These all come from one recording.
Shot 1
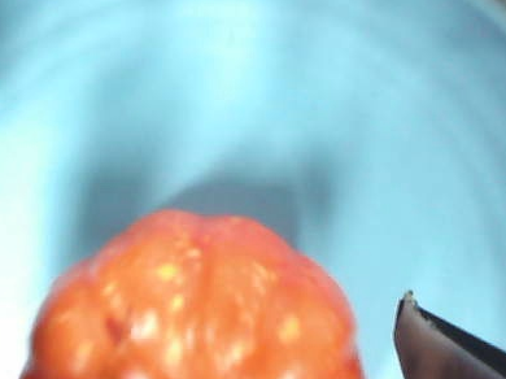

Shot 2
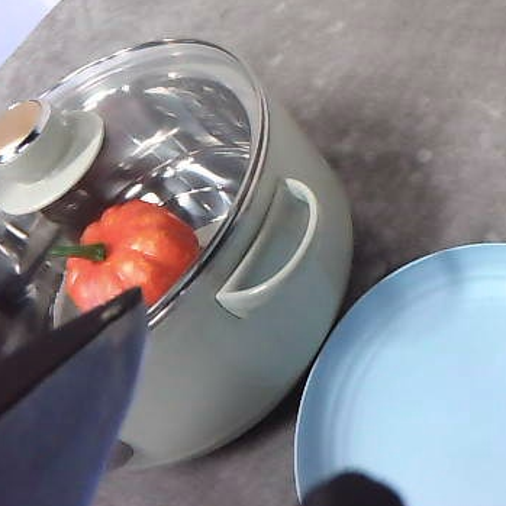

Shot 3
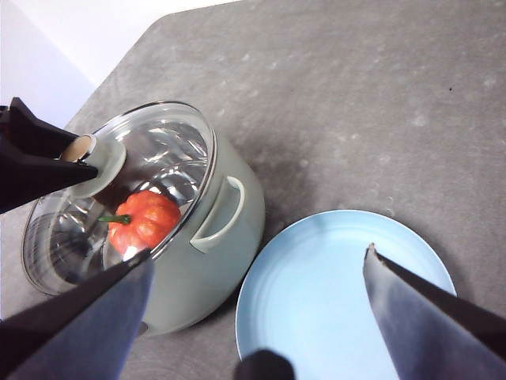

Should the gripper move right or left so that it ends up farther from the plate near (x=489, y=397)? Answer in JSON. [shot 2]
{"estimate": "left"}
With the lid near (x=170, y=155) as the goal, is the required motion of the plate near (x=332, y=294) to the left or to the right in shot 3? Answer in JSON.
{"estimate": "left"}
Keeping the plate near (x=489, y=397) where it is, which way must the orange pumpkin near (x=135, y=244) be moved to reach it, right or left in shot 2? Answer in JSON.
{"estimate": "right"}
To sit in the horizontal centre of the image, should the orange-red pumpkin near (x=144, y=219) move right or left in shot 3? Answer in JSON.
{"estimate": "right"}
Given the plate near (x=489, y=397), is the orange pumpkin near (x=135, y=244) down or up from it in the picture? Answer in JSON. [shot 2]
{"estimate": "up"}
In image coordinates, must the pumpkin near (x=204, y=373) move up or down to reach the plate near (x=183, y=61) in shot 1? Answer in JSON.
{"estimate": "up"}
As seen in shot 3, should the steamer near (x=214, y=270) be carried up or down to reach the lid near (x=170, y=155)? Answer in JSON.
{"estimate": "up"}
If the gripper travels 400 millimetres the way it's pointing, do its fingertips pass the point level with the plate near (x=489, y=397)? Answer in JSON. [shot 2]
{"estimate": true}
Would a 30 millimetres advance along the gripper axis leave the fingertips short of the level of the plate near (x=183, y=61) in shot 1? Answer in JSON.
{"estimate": true}
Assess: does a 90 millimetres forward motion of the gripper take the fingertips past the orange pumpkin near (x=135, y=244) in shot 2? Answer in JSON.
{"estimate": false}
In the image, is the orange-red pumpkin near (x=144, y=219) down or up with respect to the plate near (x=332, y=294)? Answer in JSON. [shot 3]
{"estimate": "up"}
